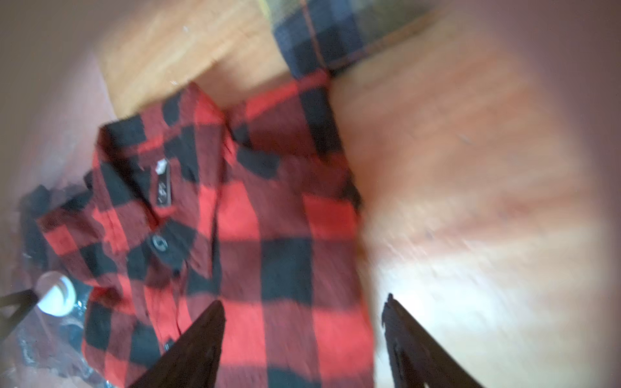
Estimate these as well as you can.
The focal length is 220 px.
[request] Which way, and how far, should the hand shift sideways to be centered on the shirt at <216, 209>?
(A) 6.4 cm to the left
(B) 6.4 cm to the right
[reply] (A)
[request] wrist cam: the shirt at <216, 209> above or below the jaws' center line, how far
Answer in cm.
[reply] 0.9 cm up
